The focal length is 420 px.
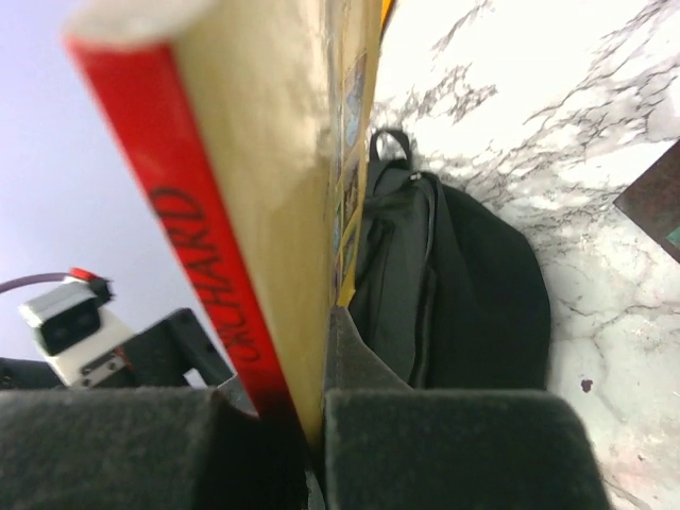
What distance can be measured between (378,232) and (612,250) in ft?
0.74

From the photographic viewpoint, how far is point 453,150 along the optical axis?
425 millimetres

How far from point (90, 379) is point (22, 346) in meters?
0.54

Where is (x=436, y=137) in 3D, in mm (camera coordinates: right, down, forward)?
(101, -131, 452)

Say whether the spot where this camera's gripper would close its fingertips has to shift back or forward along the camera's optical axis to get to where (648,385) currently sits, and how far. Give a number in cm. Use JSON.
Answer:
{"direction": "forward", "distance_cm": 10.2}

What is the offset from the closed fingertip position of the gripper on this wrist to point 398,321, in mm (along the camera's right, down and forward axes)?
(60, 42, 255)

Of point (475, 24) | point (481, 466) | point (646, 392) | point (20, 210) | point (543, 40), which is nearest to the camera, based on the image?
point (481, 466)

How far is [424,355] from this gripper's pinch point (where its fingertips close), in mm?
153

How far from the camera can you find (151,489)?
29 mm

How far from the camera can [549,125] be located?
12.84 inches

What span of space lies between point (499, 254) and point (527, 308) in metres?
0.05

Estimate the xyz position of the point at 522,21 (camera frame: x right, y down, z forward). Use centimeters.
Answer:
(15.5, -20.5, 35.8)

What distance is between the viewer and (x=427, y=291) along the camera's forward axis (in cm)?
28.7

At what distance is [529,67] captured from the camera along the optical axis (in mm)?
347

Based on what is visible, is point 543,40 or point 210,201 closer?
point 210,201

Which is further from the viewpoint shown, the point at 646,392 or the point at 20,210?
the point at 20,210

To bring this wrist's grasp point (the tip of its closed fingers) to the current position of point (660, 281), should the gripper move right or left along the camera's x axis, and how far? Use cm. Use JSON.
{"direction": "right", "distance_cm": 19.8}

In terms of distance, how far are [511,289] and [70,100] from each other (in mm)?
799

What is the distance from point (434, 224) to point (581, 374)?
0.484 feet

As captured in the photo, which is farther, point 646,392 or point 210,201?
point 646,392

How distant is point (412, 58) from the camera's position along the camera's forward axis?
1.643 feet

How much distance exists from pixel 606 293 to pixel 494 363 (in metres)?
0.09

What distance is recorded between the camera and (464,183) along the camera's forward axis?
407 millimetres

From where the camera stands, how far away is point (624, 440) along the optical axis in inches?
10.26

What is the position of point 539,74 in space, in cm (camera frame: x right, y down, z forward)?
(16.1, -15.0, 33.8)

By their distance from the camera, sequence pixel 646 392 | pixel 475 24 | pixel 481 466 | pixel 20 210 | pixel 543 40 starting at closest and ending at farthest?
pixel 481 466
pixel 646 392
pixel 543 40
pixel 475 24
pixel 20 210

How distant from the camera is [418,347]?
0.936 feet
